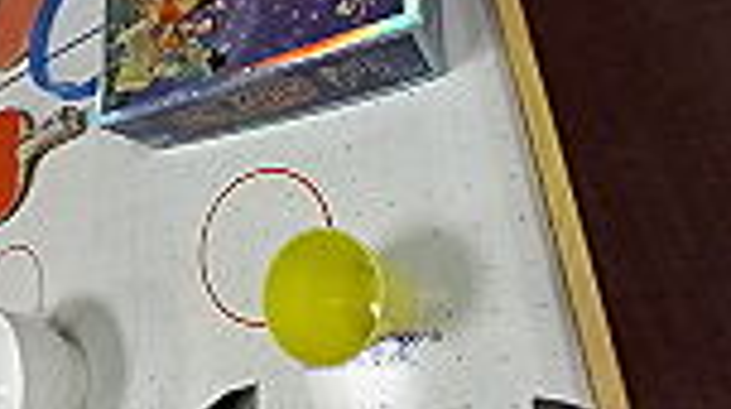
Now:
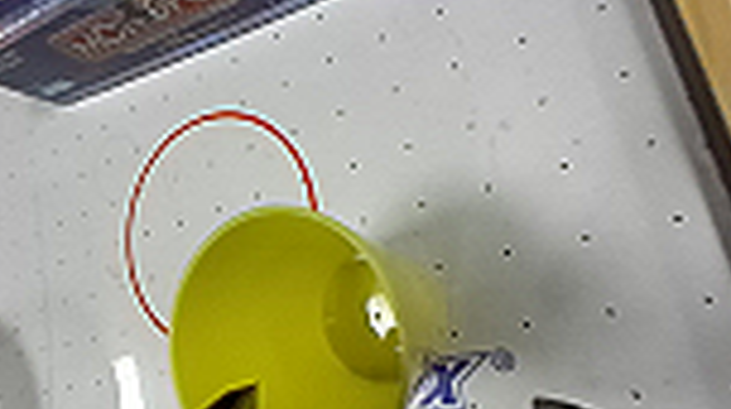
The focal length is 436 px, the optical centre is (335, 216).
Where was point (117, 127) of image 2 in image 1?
[199, 169]
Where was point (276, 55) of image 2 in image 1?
[314, 137]
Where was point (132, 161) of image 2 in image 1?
[208, 194]
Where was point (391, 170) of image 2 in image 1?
[381, 219]
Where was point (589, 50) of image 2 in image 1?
[496, 162]
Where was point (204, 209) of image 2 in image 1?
[257, 232]
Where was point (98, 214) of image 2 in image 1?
[181, 228]
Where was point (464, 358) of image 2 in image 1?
[413, 334]
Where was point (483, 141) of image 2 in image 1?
[435, 207]
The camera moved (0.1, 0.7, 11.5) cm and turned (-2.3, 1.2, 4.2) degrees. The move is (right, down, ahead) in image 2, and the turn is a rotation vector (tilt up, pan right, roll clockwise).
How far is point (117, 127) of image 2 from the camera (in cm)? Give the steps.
Same point in image 1: (199, 169)
Lens distortion: small
Corrected for the turn = (199, 169) rotated by (2.3, -1.2, -4.2) degrees = (184, 161)
Shift in x = 184 − 117 = 67 px
Pixels from centre = 184 − 335 = -151 px
Depth = (focal length × move right − pixels from centre × move ahead) / shift = (436 × 0.1 − (-151) × 11.5) / 67 = (43.6 − (-1736.5)) / 67 = 1780.1 / 67 = 26.6 cm
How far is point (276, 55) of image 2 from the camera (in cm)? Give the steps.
Same point in image 1: (314, 137)
Lens distortion: small
Corrected for the turn = (314, 137) rotated by (2.3, -1.2, -4.2) degrees = (298, 121)
Shift in y = 121 − 55 = 66 px
Pixels from centre = 121 − 216 = -95 px
Depth = (focal length × move down − pixels from centre × move ahead) / shift = (436 × 0.7 − (-95) × 11.5) / 66 = (305.2 − (-1092.5)) / 66 = 1397.7 / 66 = 21.2 cm
